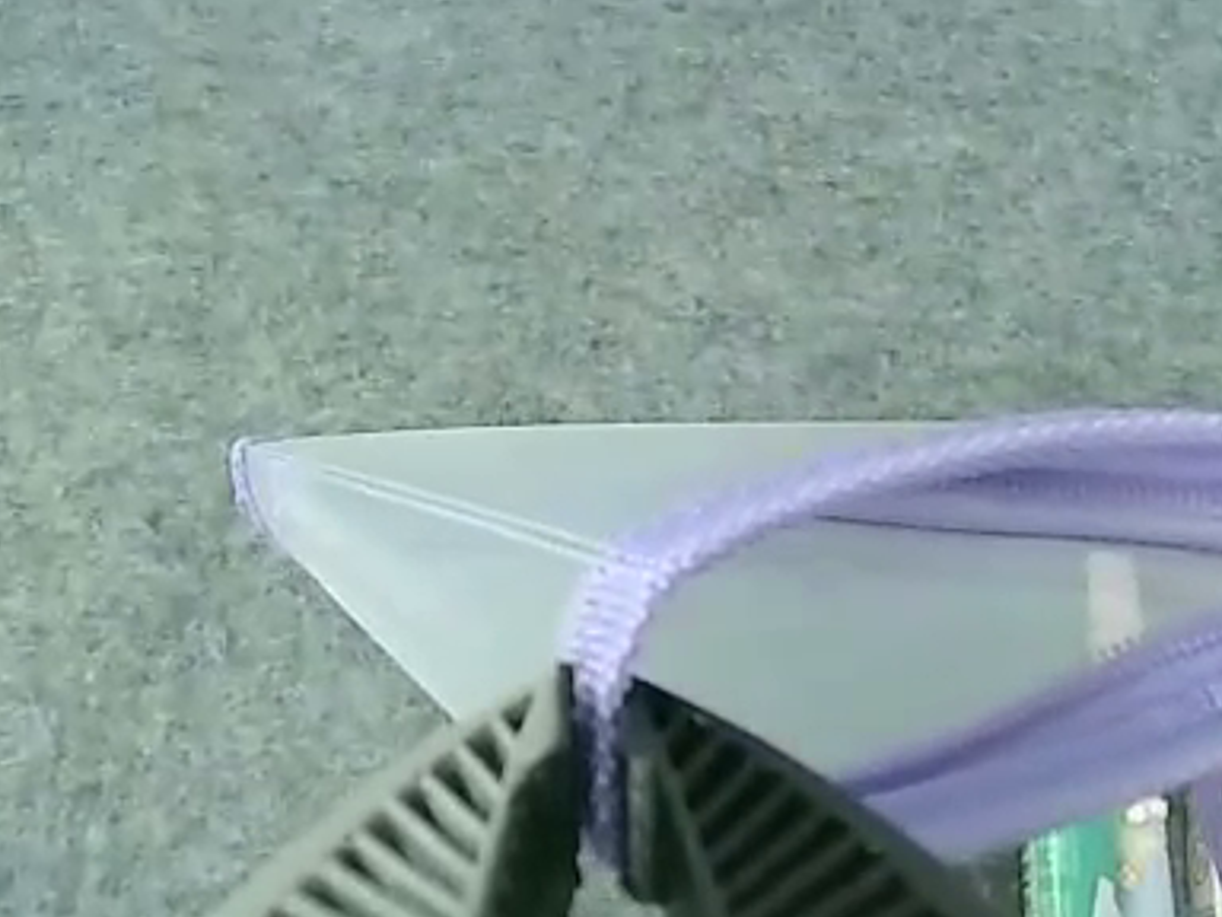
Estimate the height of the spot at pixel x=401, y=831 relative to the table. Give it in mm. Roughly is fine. about 201 millimeters
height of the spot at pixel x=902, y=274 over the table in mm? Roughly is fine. about 0 millimeters
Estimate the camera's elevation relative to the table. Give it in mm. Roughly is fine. about 308 millimeters
